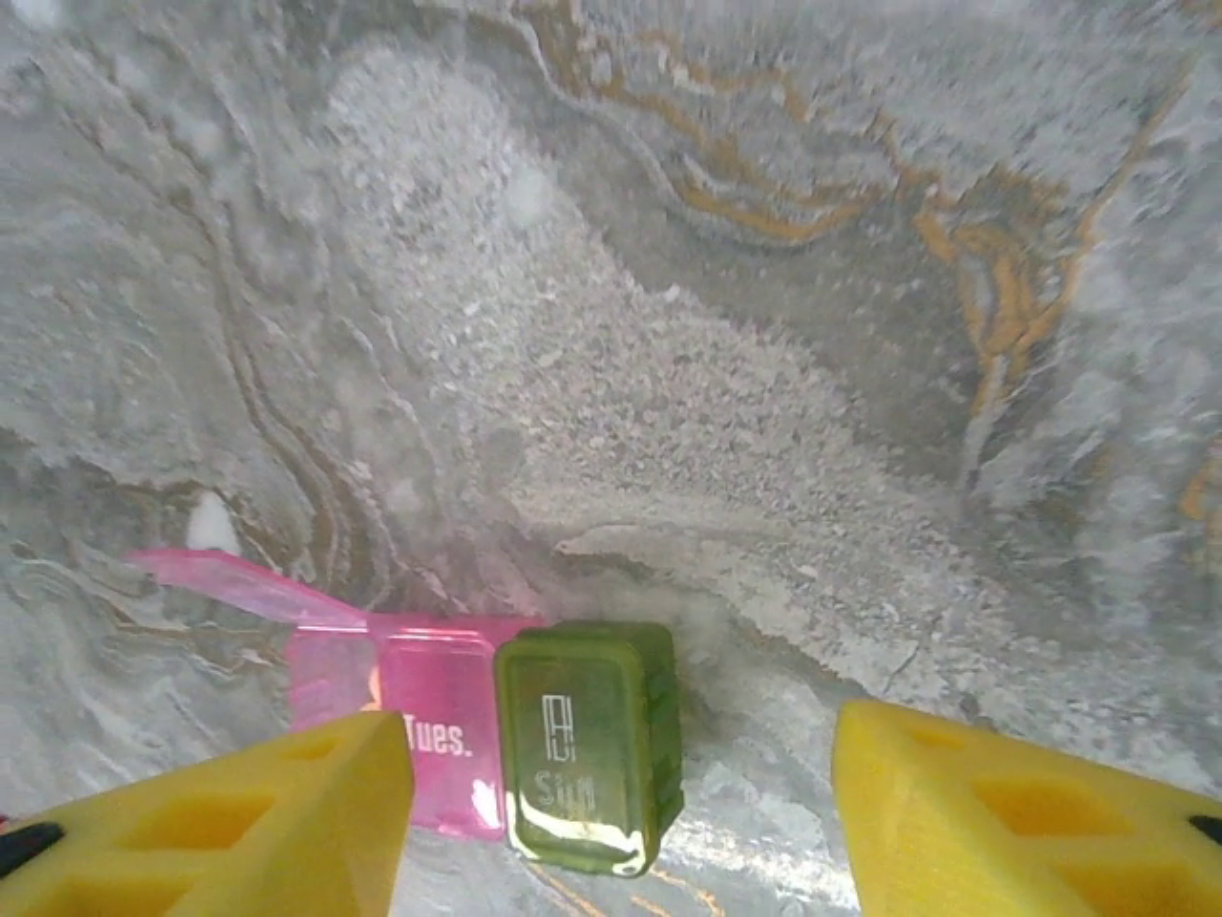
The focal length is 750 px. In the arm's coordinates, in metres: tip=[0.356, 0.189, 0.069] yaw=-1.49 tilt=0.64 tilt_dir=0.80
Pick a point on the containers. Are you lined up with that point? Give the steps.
Containers: pixel (459, 736)
Spot straight below the gripper: (743, 650)
Offset right in the picture ≈ -0.049 m
Offset up in the picture ≈ -0.016 m
Picture right, in the arm's axes = (cos(yaw), sin(yaw)) = (cos(-1.49), sin(-1.49)) = (0.081, -0.997)
Picture up, in the arm's axes = (-sin(yaw), cos(yaw)) = (0.997, 0.081)
Move = offset right * picture right + offset up * picture up = -0.049 * (0.081, -0.997) + (-0.016) * (0.997, 0.081) = (-0.020, 0.048) m
New position = tip + move = (0.356, 0.189) + (-0.020, 0.048) = (0.336, 0.237) m
Length of the move = sqrt((-0.020)^2 + 0.048^2) = 0.052 m
Lined up (within 0.02 m)? 0.052 >= 0.02, so no
